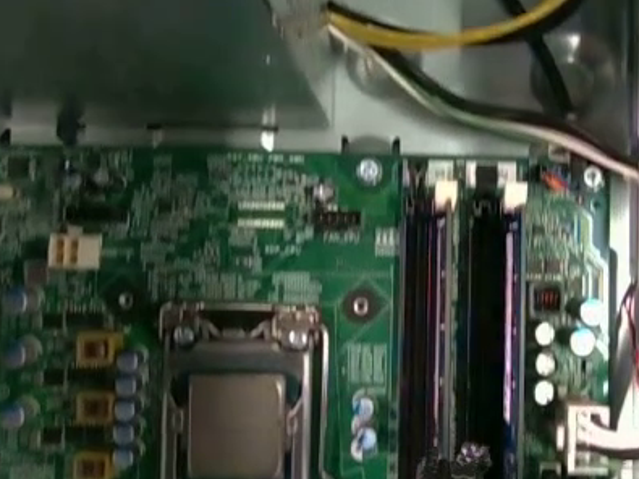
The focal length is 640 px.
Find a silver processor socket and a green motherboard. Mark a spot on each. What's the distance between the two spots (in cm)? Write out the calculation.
Silver processor socket: at (235, 428), depth: about 19.8 cm
Green motherboard: at (282, 243), depth: about 20.6 cm
Gap across the image: about 5.8 cm
Depth gap = 20.6 - 19.8 = 0.8 cm
Straight-line distance = sqrt(gap across the image^2 + depth gap^2) = sqrt(5.8^2 + 0.8^2) = 5.9 cm
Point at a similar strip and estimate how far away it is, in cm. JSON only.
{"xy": [423, 309], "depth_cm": 20.3}
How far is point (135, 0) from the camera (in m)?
0.110
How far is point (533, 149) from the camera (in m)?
0.213
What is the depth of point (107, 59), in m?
0.144
